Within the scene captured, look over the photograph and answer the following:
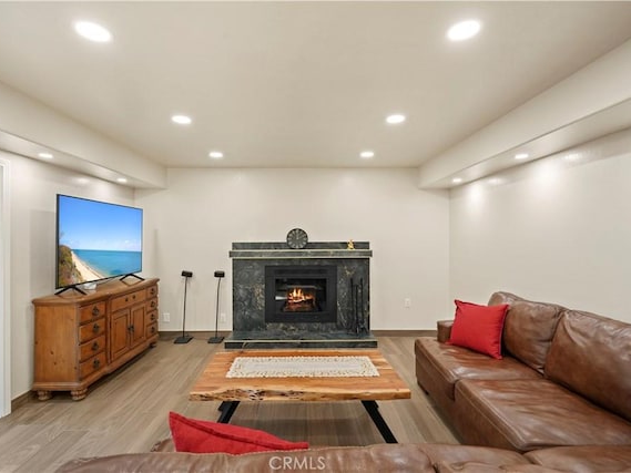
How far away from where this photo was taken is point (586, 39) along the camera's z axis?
1.66 meters

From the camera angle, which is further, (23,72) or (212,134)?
(212,134)

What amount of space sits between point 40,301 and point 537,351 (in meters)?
4.08

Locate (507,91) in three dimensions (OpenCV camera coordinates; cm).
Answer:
(137, -104, 223)

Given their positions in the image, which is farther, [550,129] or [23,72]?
[550,129]

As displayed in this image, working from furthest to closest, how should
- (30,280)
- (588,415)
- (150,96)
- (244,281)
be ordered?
(244,281) > (30,280) > (150,96) > (588,415)

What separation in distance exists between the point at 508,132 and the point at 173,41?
8.54 feet

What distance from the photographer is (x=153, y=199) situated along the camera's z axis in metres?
4.40

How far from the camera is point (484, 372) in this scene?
7.25 ft

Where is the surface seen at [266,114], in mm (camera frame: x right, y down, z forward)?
(-415, -1021, 2515)

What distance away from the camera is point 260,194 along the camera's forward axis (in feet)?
14.8

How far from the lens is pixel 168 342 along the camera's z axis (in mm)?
4165

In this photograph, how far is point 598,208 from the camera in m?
2.40

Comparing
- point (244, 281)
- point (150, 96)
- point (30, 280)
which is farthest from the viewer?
point (244, 281)

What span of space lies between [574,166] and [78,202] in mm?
4530

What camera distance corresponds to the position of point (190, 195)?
4444 millimetres

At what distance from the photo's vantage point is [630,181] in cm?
219

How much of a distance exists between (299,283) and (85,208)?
274 centimetres

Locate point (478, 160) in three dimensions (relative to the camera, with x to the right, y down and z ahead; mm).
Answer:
(1607, -759, 3075)

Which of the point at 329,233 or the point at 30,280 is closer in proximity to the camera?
the point at 30,280

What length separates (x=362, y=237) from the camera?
181 inches

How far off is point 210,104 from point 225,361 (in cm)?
204

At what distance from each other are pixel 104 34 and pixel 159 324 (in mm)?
3940
